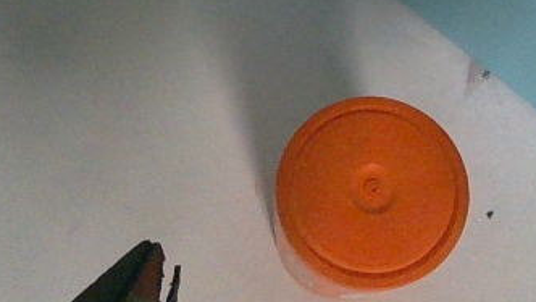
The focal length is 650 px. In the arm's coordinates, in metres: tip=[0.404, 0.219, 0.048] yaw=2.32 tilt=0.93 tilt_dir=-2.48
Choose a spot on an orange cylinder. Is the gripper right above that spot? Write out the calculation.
Orange cylinder: at (370, 194)
Where the gripper would land: (353, 285)
Offset right in the image ≈ 0.003 m
Offset up in the image ≈ 0.021 m
Image right, in the arm's axes = (cos(yaw), sin(yaw)) = (cos(2.32), sin(2.32)) = (-0.681, 0.732)
Image up, in the arm's axes = (-sin(yaw), cos(yaw)) = (-0.732, -0.681)
Move = offset right × image right + offset up × image up = 0.003 × (-0.681, 0.732) + 0.021 × (-0.732, -0.681) = (-0.017, -0.012) m
New position = tip + move = (0.404, 0.219) + (-0.017, -0.012) = (0.387, 0.207) m
Distance to move = √((-0.017)² + (-0.012)²) = 0.021 m
Lined up (within 0.02 m)? 0.021 ≥ 0.02, so no
